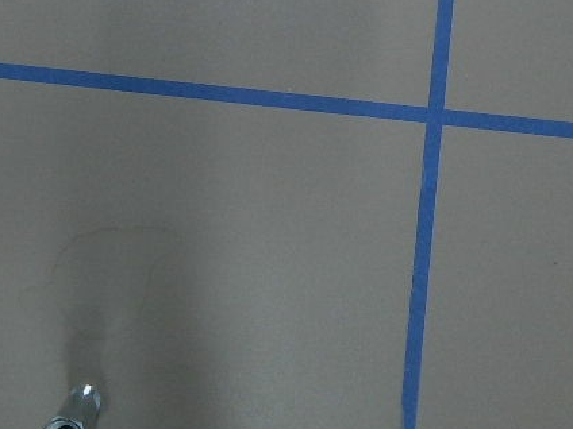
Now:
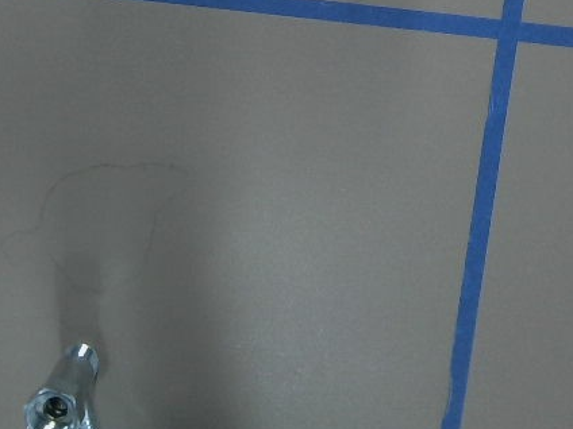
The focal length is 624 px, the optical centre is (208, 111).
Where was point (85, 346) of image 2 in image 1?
[89, 386]
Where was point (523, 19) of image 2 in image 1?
[446, 107]
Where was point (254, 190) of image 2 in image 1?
[232, 249]
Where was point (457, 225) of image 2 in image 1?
[401, 277]
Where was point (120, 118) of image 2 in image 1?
[122, 189]
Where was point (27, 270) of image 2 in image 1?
[41, 320]
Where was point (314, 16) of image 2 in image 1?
[278, 106]
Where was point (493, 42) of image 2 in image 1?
[422, 125]
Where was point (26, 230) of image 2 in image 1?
[41, 284]
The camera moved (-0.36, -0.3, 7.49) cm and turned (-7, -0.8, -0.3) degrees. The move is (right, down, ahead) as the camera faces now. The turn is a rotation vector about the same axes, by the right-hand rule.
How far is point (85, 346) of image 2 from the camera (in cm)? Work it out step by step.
In image 1: (89, 386)
Lens distortion: small
With the camera's turn undone = (89, 386) rotated by (7, 0.8, 0.3) degrees = (102, 298)
Disparity in y = 298 - 346 = -48 px
Pixels from centre = 298 - 111 = 187 px
Depth = (focal length * move down - pixels from centre * move ahead) / disparity = (624 * (-0.3) - 187 * 7.49) / (-48) = (-187.2 - 1400.63) / (-48) = -1587.83 / (-48) = 33.1 cm
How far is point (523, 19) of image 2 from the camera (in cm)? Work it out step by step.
In image 1: (446, 107)
Lens distortion: small
With the camera's turn undone = (446, 107) rotated by (7, 0.8, 0.3) degrees = (458, 31)
Disparity in x = 458 - 523 = -65 px
Pixels from centre = 458 - 208 = 250 px
Depth = (focal length * move right - pixels from centre * move ahead) / disparity = (624 * (-0.36) - 250 * 7.49) / (-65) = (-224.64 - 1872.5) / (-65) = -2097.14 / (-65) = 32.3 cm
